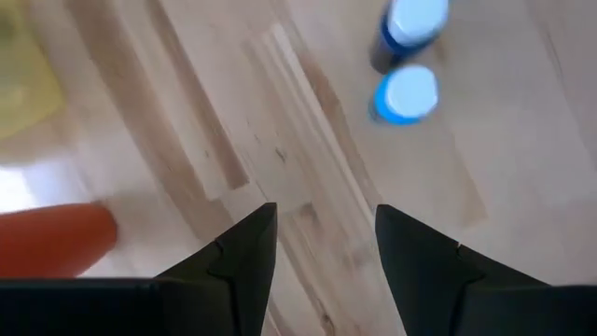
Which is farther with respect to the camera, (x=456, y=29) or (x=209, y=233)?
(x=209, y=233)

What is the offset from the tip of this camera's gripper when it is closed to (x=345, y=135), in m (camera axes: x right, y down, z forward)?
(0.029, -0.049, 0.152)

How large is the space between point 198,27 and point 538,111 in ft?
0.963

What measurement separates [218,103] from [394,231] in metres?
0.226

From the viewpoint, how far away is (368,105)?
0.839ft

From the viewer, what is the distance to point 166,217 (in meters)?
0.296

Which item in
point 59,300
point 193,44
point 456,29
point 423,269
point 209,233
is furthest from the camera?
point 209,233

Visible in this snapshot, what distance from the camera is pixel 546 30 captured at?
0.230m

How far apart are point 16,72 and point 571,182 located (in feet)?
1.525

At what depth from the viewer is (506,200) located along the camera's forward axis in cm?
25.0

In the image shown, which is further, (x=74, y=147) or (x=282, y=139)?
(x=74, y=147)

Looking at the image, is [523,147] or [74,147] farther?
[74,147]

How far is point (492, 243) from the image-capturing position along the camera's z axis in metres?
0.256

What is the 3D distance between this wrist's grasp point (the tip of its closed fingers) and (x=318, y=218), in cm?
16.7

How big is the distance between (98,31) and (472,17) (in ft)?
1.079

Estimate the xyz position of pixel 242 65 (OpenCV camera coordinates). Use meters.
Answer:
(-0.052, -0.092, 0.266)

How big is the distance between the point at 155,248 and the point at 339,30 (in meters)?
0.269

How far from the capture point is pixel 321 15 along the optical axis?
252 mm

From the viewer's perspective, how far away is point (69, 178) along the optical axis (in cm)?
30.6

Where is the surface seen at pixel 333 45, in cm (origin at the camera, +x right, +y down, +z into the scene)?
(2.8, -10.5, 25.4)

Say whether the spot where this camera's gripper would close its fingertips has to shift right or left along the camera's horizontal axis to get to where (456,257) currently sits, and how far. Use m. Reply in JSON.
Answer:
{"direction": "right", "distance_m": 0.025}

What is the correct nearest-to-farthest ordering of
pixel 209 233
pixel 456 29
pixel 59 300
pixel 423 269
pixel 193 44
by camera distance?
pixel 59 300 → pixel 423 269 → pixel 456 29 → pixel 193 44 → pixel 209 233

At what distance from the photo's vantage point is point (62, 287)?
0.117 ft

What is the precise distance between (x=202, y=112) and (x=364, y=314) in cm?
23.9

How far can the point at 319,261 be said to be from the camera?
0.280 meters

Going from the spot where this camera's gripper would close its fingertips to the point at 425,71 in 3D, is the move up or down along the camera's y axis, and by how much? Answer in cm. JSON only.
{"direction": "up", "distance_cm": 7.0}

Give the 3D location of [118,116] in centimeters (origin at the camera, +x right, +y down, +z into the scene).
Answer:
(-17.6, -5.2, 28.9)
